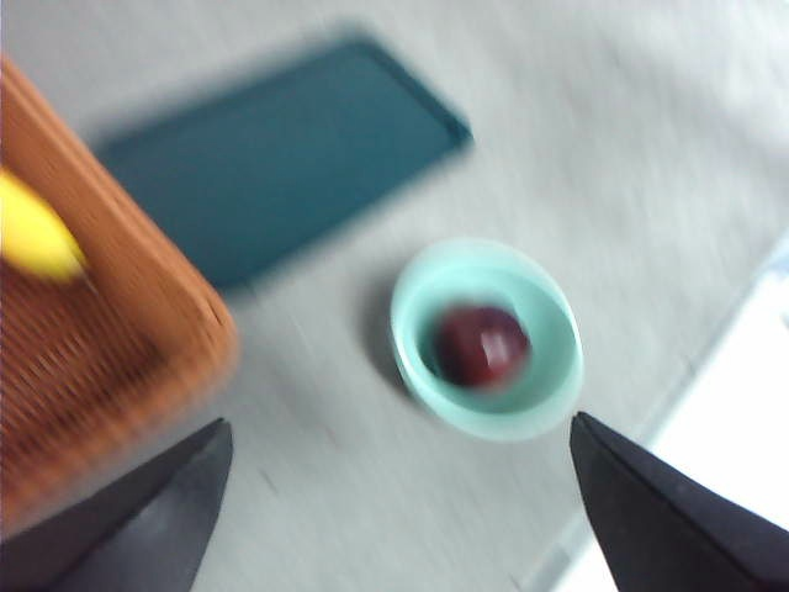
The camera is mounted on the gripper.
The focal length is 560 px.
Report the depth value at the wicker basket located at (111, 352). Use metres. Looking through the camera, the wicker basket located at (111, 352) is about 0.325 m away.
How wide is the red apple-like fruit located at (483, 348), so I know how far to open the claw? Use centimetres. The true width of the red apple-like fruit located at (483, 348) is 5.9 cm.
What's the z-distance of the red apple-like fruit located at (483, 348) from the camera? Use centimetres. Measured from the camera, the red apple-like fruit located at (483, 348) is 33.7 cm away.
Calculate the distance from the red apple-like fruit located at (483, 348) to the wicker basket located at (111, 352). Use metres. distance from the red apple-like fruit located at (483, 348) to the wicker basket located at (111, 352) is roughly 0.217 m
